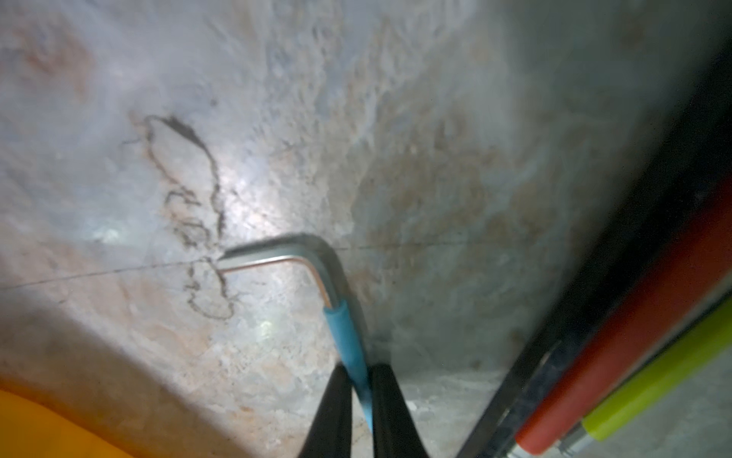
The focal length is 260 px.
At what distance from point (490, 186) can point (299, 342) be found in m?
0.077

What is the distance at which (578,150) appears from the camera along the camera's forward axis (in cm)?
6.1

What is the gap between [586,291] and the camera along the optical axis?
7.9cm

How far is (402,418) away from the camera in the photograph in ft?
0.225

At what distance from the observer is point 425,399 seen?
0.346 ft

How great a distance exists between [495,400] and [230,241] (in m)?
0.116

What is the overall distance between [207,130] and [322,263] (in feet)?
0.140

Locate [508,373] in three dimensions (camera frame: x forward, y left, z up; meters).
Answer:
(0.098, -0.057, -0.050)

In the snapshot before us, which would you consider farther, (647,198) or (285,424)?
(285,424)

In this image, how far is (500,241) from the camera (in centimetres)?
7.3

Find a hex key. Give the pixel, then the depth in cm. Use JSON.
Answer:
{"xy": [348, 337], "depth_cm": 8.3}

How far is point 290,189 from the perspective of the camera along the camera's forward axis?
66mm

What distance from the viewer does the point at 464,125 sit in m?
0.059

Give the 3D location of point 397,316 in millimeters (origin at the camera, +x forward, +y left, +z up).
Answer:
(86, -12, -26)

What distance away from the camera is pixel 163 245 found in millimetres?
74

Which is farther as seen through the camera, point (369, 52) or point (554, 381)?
point (554, 381)

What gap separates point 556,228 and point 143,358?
146mm

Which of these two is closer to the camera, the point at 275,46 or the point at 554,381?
the point at 275,46
